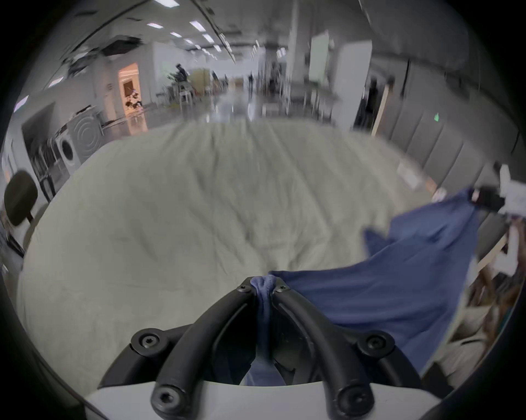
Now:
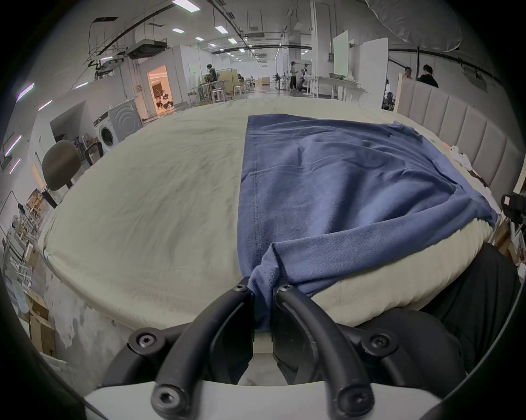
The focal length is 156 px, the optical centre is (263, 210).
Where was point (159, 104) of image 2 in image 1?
[128, 103]
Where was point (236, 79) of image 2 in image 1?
[208, 79]
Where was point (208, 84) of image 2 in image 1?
[178, 84]
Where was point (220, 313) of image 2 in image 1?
on the gripper
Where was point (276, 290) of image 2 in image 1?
on the gripper
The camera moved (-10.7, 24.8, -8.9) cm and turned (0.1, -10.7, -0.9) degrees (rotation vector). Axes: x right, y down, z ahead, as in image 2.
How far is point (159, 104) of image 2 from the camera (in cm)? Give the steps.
In image 1: (128, 103)
Lens distortion: too large to triangulate
Depth by eye ≈ 472.6 cm
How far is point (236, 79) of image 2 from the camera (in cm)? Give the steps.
In image 1: (208, 79)
Lens distortion: too large to triangulate
Depth by eye ≈ 458.3 cm
